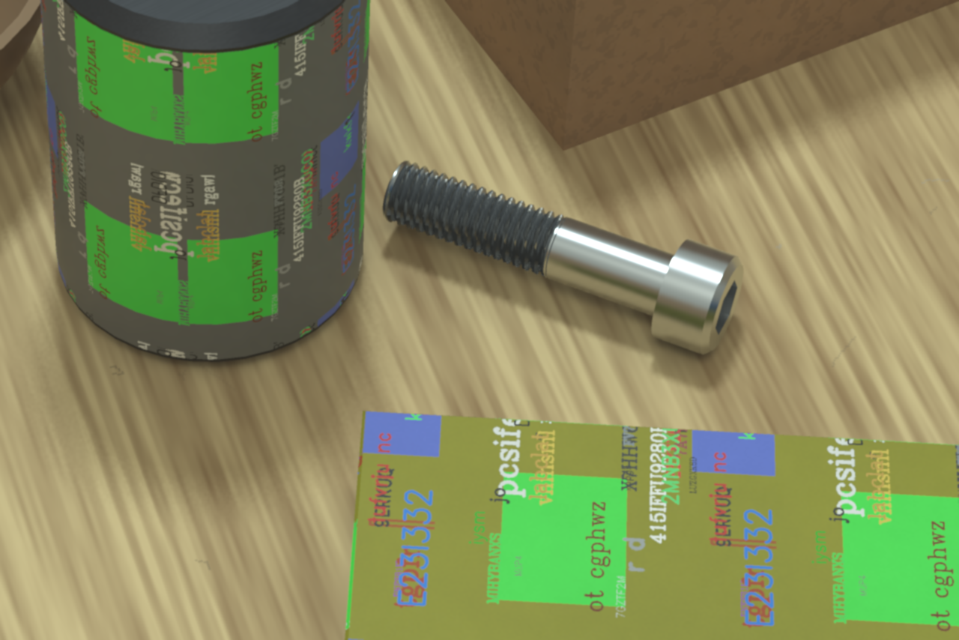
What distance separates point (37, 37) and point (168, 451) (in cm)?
14.2

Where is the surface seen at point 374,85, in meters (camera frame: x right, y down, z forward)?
(-0.027, -0.059, 0.944)

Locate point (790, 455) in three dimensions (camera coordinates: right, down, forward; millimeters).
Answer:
(70, 30, 833)

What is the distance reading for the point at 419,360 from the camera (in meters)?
0.883

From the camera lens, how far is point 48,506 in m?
0.849

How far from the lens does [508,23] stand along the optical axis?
934mm

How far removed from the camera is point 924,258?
2.991ft

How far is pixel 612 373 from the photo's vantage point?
883 millimetres

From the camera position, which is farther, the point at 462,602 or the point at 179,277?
the point at 179,277

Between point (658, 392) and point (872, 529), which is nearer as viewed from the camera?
point (872, 529)

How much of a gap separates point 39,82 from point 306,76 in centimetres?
14.4

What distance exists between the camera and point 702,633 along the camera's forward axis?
2.620 feet

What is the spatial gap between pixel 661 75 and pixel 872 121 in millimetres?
56

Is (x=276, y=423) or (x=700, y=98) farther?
(x=700, y=98)

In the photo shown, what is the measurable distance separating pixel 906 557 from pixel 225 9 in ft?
0.626

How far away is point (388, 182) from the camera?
3.023ft

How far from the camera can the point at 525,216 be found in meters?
0.888
